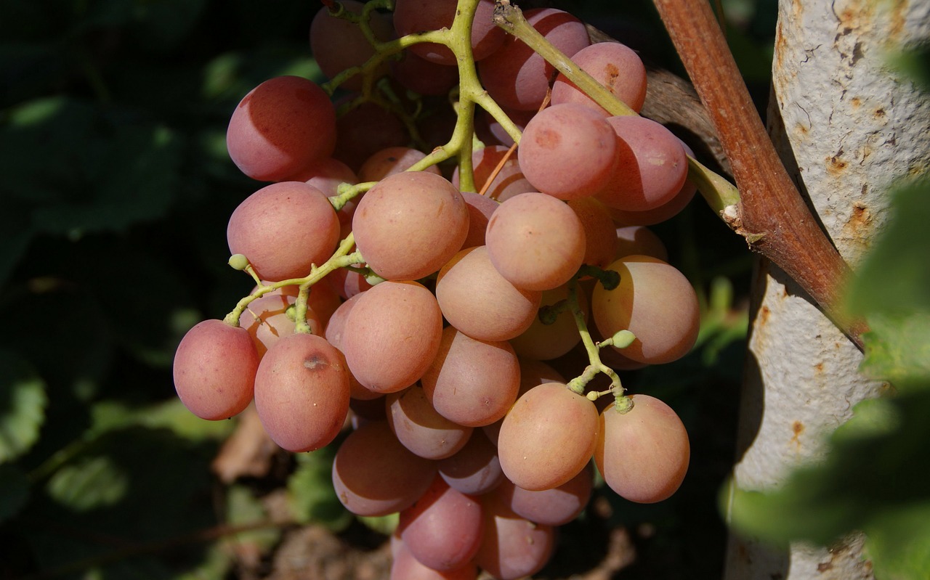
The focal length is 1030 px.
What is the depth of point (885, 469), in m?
0.135
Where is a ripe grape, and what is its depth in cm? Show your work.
Pixel: (302, 392)
Opposite edges: (301, 451), (303, 334)
Size in the image = √((303 − 301)² + (451 − 334)²) = 117 px
True size ≈ 2.3 cm
Distance from the camera = focal length × true size ÷ size in the image = 1030 × 2.3 ÷ 117 = 20.2 cm
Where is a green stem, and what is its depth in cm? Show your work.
Pixel: (301, 282)
Opposite edges: (223, 321), (357, 252)
Size in the image = √((357 − 223)² + (321 − 252)²) = 151 px
True size ≈ 3.1 cm
Distance from the camera = focal length × true size ÷ size in the image = 1030 × 3.1 ÷ 151 = 21.1 cm
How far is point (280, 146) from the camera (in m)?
0.223
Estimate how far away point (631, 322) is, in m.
0.211
